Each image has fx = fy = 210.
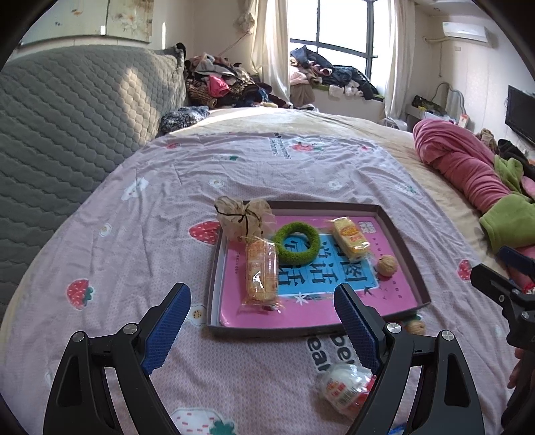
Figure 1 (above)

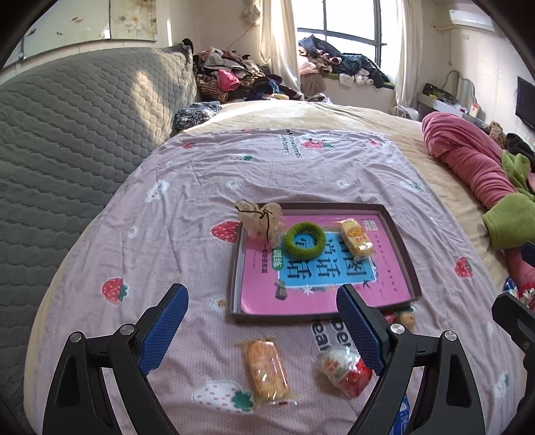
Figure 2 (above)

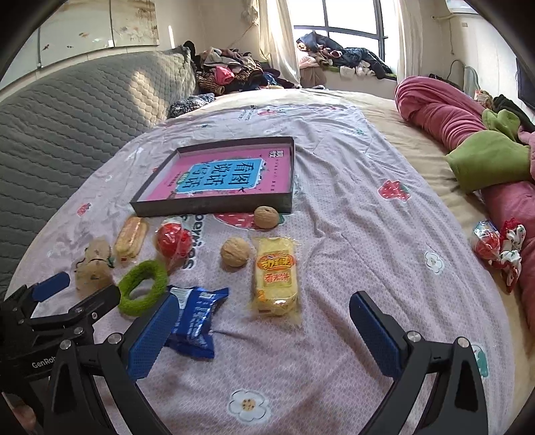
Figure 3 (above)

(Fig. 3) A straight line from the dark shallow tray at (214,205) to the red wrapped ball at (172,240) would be 11 centimetres long.
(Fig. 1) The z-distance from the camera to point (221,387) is 17 centimetres.
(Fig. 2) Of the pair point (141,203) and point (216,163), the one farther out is point (216,163).
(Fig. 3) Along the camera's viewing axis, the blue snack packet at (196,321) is 16 centimetres out.
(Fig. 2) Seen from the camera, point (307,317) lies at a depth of 26 centimetres.
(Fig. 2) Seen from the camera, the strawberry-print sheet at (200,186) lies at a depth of 51 centimetres.
